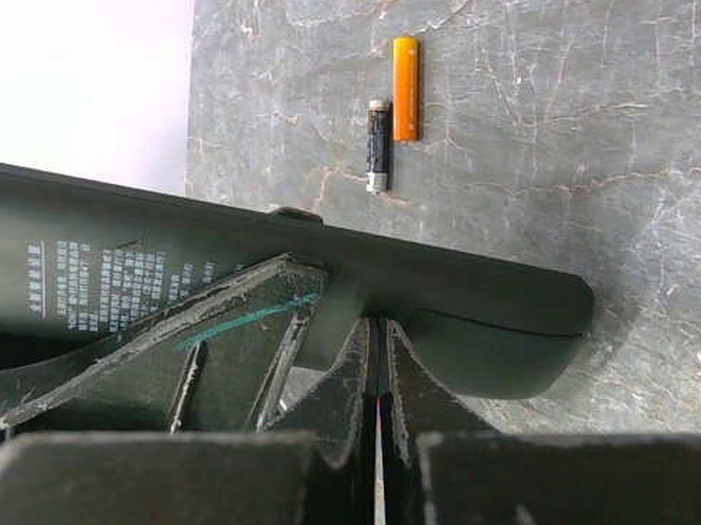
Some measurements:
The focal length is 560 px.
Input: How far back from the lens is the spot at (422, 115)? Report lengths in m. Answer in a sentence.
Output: The depth is 0.237 m.
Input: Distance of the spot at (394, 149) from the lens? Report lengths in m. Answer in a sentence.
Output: Its depth is about 0.256 m.
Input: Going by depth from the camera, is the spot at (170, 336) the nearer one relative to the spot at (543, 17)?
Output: yes
